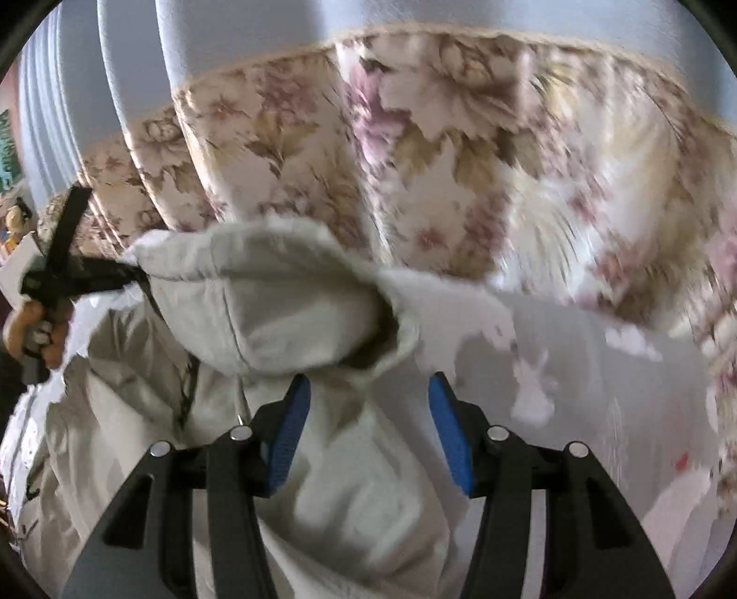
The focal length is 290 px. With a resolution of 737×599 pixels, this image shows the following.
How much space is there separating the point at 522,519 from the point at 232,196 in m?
0.43

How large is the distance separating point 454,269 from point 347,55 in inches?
11.95

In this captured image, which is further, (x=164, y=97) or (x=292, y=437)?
(x=164, y=97)

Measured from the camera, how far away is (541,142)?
0.22 meters

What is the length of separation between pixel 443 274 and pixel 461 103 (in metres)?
0.23

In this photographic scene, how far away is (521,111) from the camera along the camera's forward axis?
0.22 meters

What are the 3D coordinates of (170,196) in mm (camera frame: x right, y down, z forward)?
(-382, -202, 434)

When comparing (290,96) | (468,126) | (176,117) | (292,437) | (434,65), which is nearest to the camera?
(292,437)

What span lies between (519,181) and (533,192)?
2.1cm

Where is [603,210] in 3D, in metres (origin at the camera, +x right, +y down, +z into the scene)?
(0.207, -0.080, 0.181)

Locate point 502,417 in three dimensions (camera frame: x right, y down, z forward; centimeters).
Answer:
(9.4, 8.3, 17.5)

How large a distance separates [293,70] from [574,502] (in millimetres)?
442

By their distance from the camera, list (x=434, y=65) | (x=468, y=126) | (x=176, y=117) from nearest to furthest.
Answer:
(x=434, y=65)
(x=468, y=126)
(x=176, y=117)

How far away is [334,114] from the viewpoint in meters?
0.32

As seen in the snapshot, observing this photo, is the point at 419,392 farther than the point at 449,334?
No

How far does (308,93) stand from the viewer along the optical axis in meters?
0.31

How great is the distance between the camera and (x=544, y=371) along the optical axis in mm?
192

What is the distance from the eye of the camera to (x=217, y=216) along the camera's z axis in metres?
0.39

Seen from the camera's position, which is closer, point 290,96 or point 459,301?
point 459,301

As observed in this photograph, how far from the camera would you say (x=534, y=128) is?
0.712 feet

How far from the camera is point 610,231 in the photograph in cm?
18.2

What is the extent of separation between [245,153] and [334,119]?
0.13 metres

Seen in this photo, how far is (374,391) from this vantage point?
208mm
